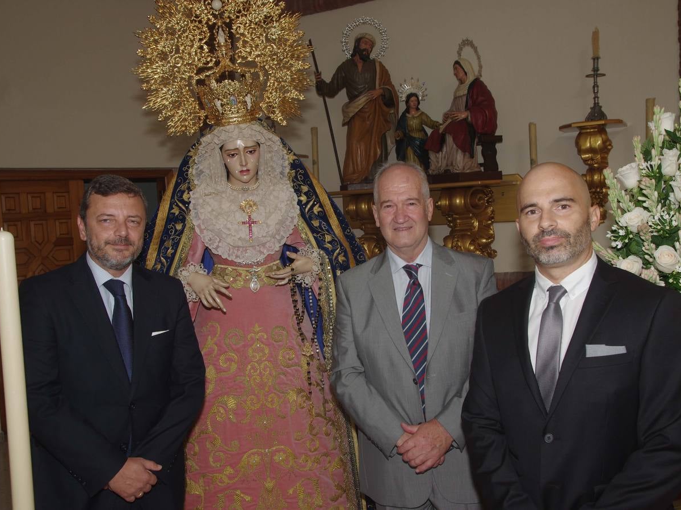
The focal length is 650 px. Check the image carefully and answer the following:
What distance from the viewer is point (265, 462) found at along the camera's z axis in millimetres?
2942

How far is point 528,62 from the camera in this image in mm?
5969

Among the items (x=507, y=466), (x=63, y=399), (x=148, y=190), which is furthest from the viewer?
(x=148, y=190)

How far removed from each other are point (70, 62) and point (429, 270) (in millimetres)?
4997

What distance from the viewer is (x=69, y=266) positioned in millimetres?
2265

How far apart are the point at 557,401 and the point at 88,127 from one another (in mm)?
5645

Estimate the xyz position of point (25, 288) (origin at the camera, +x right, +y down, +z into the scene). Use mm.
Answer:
(-1044, 110, 2170)

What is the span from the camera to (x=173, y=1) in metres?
3.21

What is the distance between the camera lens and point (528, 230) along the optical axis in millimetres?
1762

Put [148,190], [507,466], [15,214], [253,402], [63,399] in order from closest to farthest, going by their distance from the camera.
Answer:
1. [507,466]
2. [63,399]
3. [253,402]
4. [15,214]
5. [148,190]

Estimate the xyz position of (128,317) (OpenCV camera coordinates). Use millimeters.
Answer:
(-735, 217, 2268)

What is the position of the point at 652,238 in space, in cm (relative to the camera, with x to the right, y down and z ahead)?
(97, -5, 202)

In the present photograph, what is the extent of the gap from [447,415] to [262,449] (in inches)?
43.4

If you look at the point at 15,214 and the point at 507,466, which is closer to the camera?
the point at 507,466

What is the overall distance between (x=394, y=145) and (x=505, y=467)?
16.4 feet

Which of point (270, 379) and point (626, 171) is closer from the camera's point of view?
point (626, 171)

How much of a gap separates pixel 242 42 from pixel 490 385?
2127 millimetres

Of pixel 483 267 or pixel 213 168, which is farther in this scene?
pixel 213 168

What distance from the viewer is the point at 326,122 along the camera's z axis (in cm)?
721

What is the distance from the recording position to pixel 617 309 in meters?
1.64

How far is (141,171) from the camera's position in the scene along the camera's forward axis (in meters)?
6.59

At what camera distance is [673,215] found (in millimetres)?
1959

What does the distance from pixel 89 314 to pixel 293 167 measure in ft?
4.70
